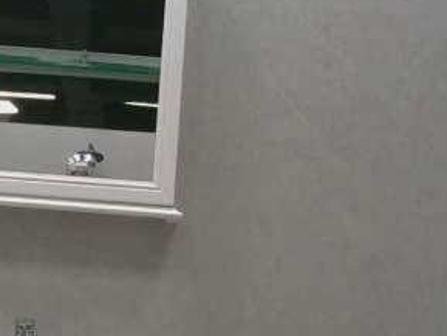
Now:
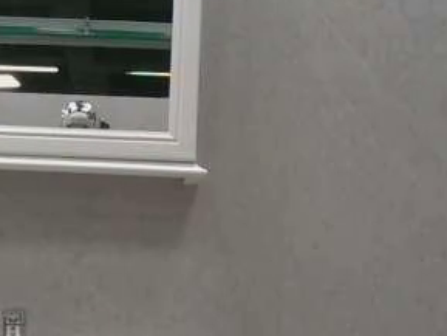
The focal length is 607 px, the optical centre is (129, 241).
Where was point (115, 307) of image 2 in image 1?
[106, 320]
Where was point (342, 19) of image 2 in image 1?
[296, 93]
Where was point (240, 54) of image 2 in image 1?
[213, 119]
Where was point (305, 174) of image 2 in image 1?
[263, 216]
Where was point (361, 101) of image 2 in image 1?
[309, 159]
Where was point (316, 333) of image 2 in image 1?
out of view
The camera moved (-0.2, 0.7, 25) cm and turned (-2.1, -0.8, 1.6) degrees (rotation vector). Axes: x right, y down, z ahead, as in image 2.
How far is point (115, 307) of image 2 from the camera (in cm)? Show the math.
In image 1: (106, 320)
Lens distortion: small
Without the rotation = (106, 320) rotated by (2.1, 0.8, -1.6) degrees = (116, 298)
Parallax in y = 298 − 307 = -9 px, too small to triangulate
Depth ≈ 107.8 cm
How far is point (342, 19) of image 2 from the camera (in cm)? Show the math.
In image 1: (296, 93)
Lens distortion: small
Without the rotation = (296, 93) rotated by (2.1, 0.8, -1.6) degrees = (302, 64)
Parallax in y = 64 − 19 = 45 px
Pixels from centre = 64 − 241 = -177 px
Depth = (focal length × move down − pixels from centre × move ahead) ÷ parallax = (607 × 0.7 − (-177) × 25) ÷ 45 = (424.9 − (-4425)) ÷ 45 = 4849.9 ÷ 45 = 107.8 cm
